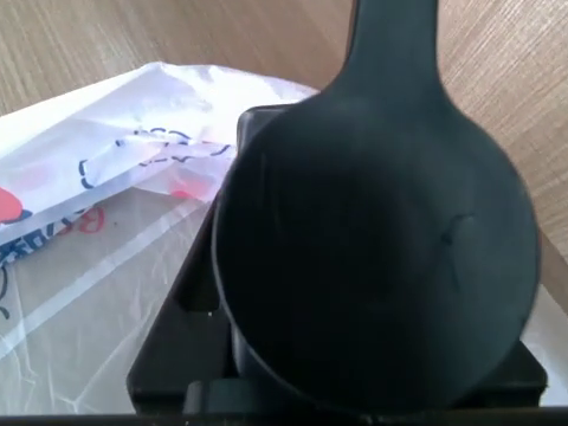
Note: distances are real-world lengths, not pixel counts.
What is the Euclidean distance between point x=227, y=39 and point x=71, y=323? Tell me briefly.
The distance is about 0.221m.
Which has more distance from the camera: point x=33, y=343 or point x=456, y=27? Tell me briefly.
Point x=456, y=27.
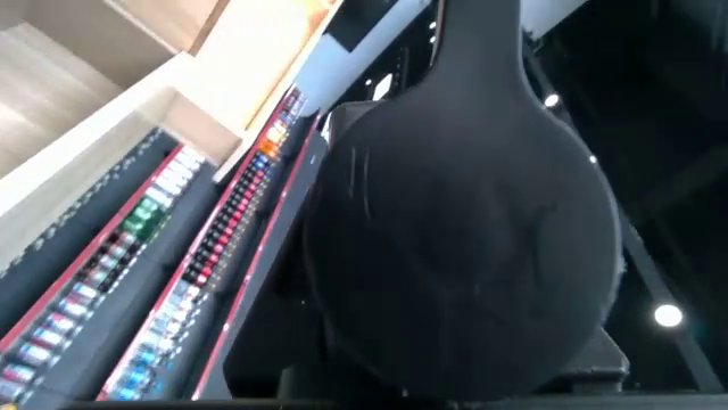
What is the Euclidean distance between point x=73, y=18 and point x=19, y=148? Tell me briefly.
The distance is about 0.268m.
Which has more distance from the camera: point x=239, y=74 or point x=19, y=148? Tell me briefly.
Point x=239, y=74.
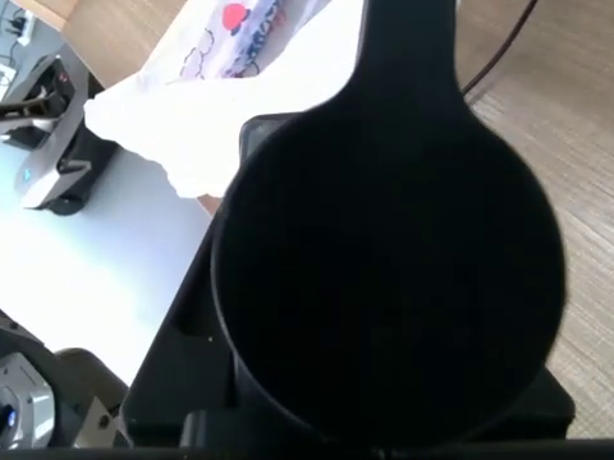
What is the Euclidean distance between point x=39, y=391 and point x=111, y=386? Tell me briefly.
The distance is about 0.105m.
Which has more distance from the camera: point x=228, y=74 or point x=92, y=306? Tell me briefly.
Point x=92, y=306.
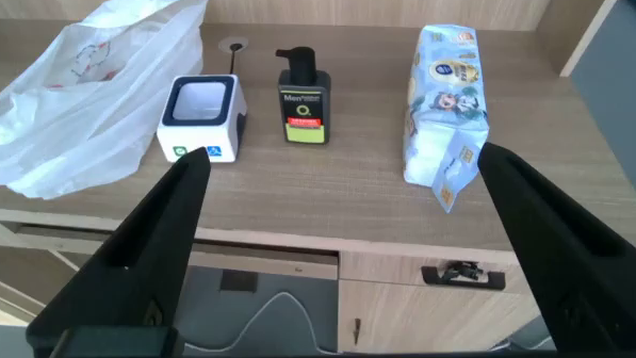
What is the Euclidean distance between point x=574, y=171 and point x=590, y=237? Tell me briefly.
The distance is about 0.469m.
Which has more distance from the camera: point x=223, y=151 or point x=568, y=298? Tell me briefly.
Point x=223, y=151.
